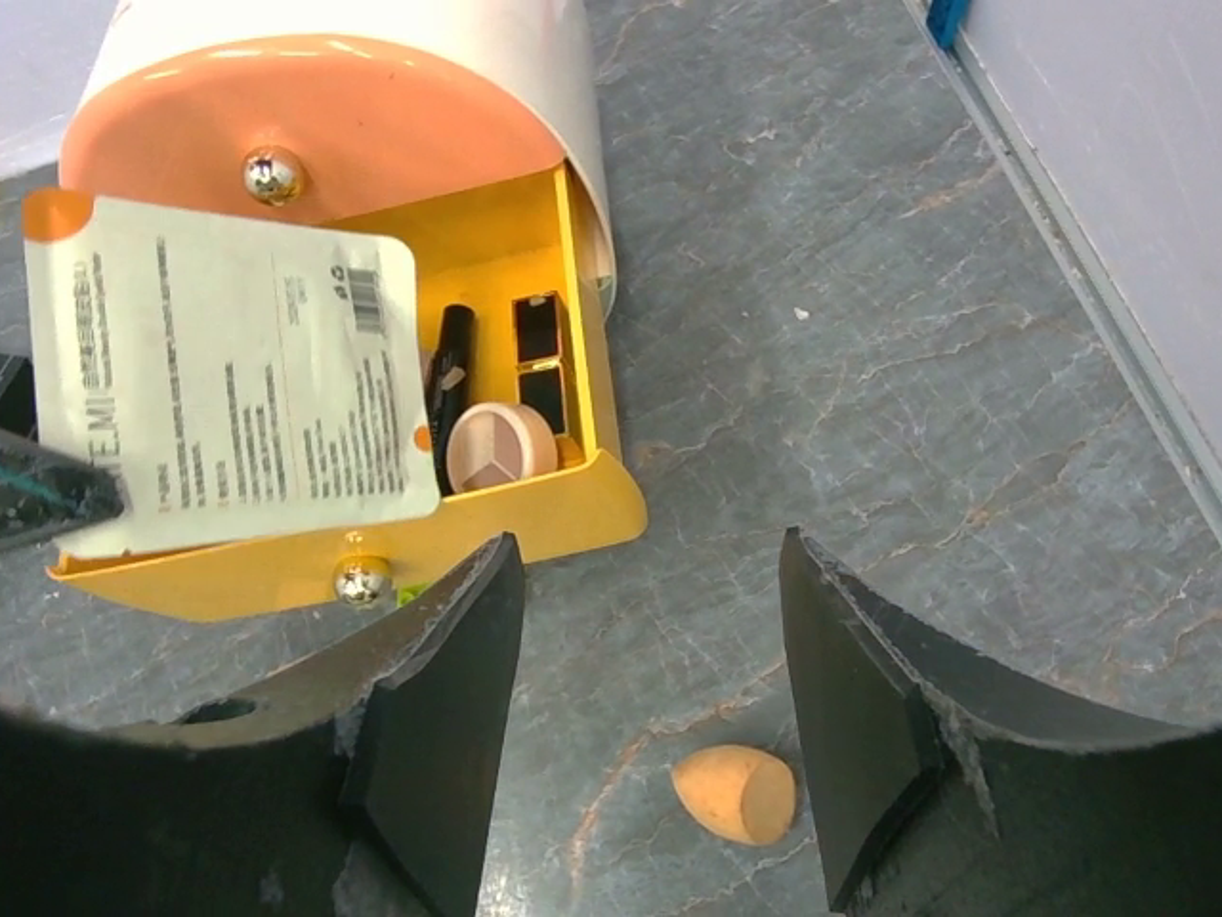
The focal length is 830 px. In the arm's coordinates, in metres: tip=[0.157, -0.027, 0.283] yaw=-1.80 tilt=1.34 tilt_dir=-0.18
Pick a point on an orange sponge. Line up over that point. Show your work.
Orange sponge: at (736, 793)
Spot straight below the gripper: (772, 740)
Offset right in the picture ≈ -0.013 m
Offset up in the picture ≈ -0.027 m
Picture right, in the arm's axes = (cos(yaw), sin(yaw)) = (cos(-1.80), sin(-1.80)) = (-0.227, -0.974)
Picture up, in the arm's axes = (-sin(yaw), cos(yaw)) = (0.974, -0.227)
Move = offset right * picture right + offset up * picture up = -0.013 * (-0.227, -0.974) + (-0.027) * (0.974, -0.227) = (-0.023, 0.019) m
Target = tip + move = (0.157, -0.027) + (-0.023, 0.019) = (0.134, -0.008) m
Distance to move = sqrt((-0.023)^2 + 0.019^2) = 0.030 m
Already lined up (within 0.02 m)? 0.030 >= 0.02, so no
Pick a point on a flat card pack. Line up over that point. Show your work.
Flat card pack: at (226, 383)
Spot straight below the gripper: (772, 740)
Offset right in the picture ≈ -0.135 m
Offset up in the picture ≈ 0.074 m
Picture right, in the arm's axes = (cos(yaw), sin(yaw)) = (cos(-1.80), sin(-1.80)) = (-0.227, -0.974)
Picture up, in the arm's axes = (-sin(yaw), cos(yaw)) = (0.974, -0.227)
Move = offset right * picture right + offset up * picture up = -0.135 * (-0.227, -0.974) + 0.074 * (0.974, -0.227) = (0.103, 0.115) m
Target = tip + move = (0.157, -0.027) + (0.103, 0.115) = (0.260, 0.088) m
Distance to move = sqrt(0.103^2 + 0.115^2) = 0.154 m
Already lined up (within 0.02 m)? 0.154 >= 0.02, so no
